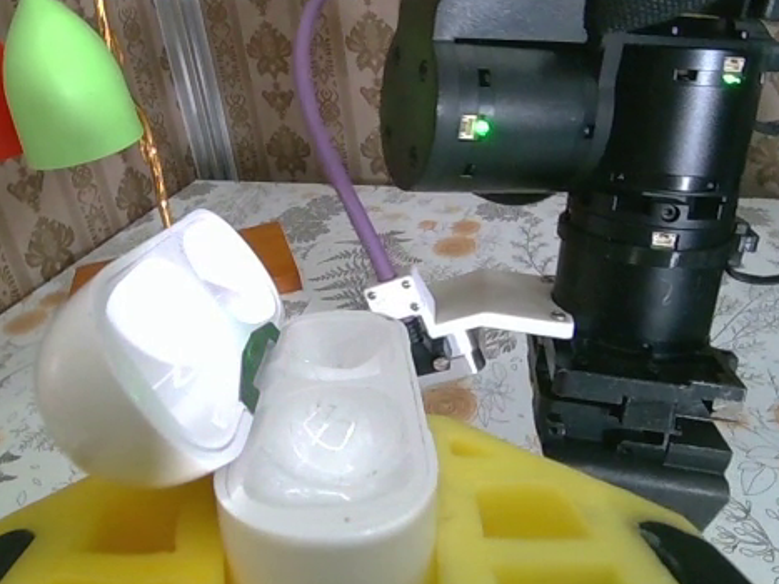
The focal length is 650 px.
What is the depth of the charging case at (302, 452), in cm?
6.2
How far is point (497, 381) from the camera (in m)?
0.438
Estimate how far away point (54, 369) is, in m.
0.056
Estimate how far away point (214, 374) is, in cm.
6.9
